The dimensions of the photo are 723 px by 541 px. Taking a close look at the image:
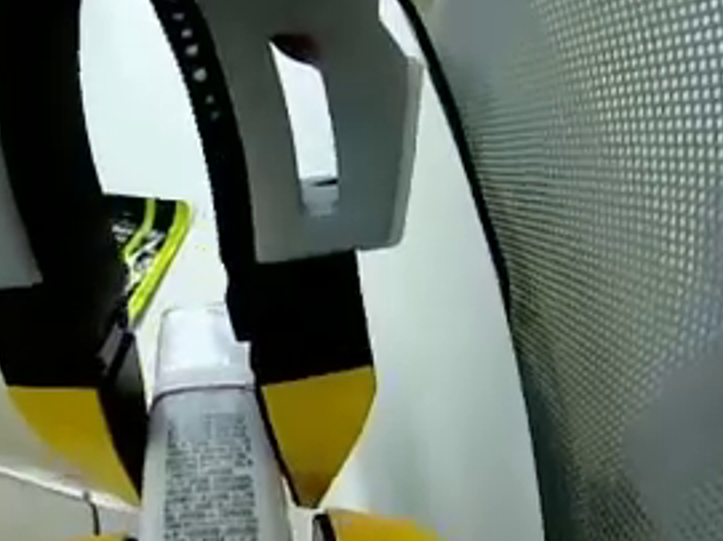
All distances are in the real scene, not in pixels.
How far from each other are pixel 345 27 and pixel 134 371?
0.08 meters

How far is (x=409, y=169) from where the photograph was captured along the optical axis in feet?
0.28

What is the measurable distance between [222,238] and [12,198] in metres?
0.04

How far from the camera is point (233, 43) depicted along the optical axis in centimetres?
7.0

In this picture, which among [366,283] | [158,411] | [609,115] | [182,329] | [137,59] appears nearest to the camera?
[158,411]

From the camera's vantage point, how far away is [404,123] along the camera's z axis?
79 millimetres

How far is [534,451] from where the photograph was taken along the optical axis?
0.19 metres

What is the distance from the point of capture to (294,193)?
82 mm

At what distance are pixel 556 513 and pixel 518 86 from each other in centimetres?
15.8

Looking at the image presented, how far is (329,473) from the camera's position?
11.2 centimetres

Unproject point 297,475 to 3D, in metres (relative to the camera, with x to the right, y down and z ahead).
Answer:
(-0.012, 0.042, 0.111)

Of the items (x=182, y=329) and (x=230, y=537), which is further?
(x=182, y=329)

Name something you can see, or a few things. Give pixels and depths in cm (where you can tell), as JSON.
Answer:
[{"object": "clear cap", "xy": [198, 337]}, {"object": "green-black sachet", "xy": [145, 246], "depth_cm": 27.6}]

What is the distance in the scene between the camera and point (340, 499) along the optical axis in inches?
7.43

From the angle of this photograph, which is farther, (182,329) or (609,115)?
(609,115)

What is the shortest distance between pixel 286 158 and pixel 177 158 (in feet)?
0.82

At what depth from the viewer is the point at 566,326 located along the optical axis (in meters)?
0.19

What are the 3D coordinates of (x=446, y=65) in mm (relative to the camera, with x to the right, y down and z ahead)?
(46, -101, 268)
